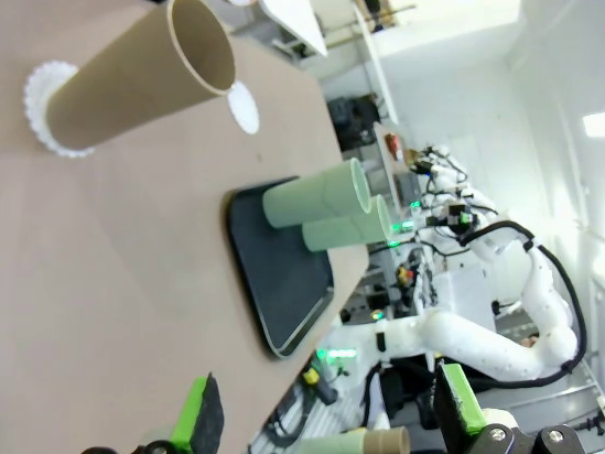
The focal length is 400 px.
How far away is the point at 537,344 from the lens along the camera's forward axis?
0.916 meters

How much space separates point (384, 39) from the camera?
3.722m

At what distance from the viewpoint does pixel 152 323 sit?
0.369 metres

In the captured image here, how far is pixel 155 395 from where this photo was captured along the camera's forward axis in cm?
34.6

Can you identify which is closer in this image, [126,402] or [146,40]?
[146,40]

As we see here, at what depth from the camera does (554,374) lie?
2.813 ft

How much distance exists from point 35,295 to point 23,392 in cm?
7.5

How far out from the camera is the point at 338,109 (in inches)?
130.48

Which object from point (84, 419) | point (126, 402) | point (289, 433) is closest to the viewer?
point (84, 419)

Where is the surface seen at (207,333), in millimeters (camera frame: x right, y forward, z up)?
(-109, 445, -122)

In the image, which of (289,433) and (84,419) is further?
(289,433)

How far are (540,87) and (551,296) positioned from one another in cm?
373.1

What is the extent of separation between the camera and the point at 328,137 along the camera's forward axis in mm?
1137

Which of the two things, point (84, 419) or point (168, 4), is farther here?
point (84, 419)

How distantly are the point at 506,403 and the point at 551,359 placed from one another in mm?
3375

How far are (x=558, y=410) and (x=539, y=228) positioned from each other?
7.456ft

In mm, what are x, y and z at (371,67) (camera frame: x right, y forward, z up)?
(693, 3786, 1592)

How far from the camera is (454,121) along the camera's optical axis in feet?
15.546

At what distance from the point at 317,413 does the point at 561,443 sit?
100.1cm

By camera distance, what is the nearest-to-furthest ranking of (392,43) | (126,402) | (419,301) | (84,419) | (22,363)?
1. (22,363)
2. (84,419)
3. (126,402)
4. (419,301)
5. (392,43)

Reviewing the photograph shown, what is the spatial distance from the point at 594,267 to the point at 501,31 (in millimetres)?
2550

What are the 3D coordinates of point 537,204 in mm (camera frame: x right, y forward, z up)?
(2931, 4459, 304)

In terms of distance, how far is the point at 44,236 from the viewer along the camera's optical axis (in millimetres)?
277
